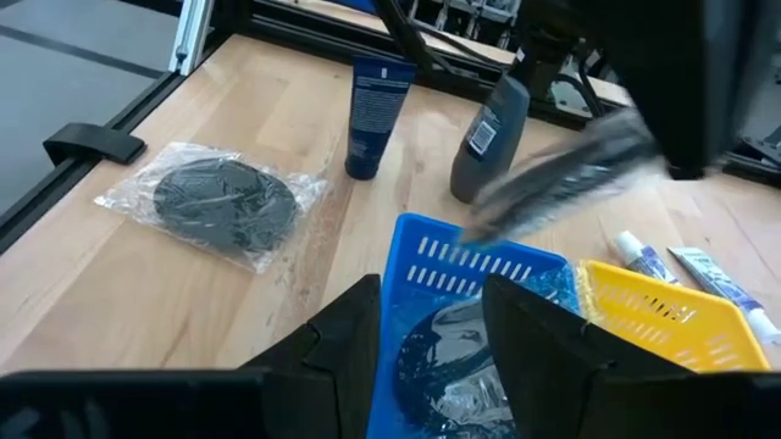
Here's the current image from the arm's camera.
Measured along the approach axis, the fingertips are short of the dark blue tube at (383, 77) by 20.0 centimeters.
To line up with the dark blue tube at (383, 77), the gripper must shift left.
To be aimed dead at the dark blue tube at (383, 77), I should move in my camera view up.
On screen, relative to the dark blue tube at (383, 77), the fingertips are lower.
